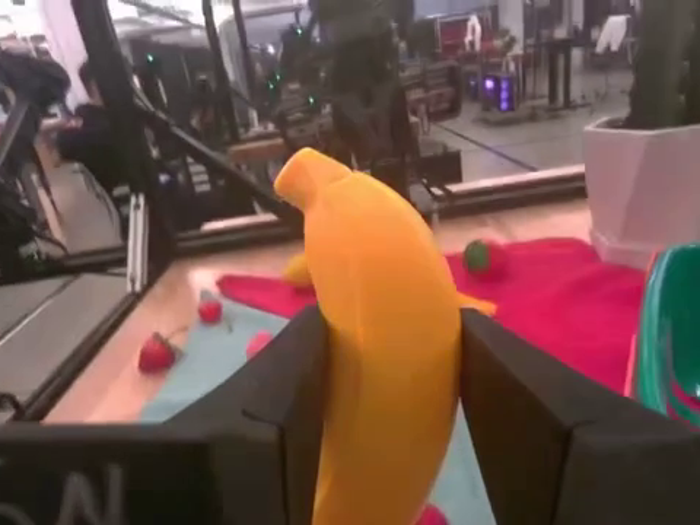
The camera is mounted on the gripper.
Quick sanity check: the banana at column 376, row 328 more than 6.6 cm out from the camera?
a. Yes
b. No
a. Yes
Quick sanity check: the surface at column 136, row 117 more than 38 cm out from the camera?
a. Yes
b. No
a. Yes
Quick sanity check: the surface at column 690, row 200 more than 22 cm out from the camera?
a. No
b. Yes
b. Yes
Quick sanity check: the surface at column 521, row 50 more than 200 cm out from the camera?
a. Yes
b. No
a. Yes
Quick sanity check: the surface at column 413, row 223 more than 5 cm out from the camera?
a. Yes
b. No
a. Yes
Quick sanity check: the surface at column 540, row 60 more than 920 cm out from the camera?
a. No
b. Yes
a. No
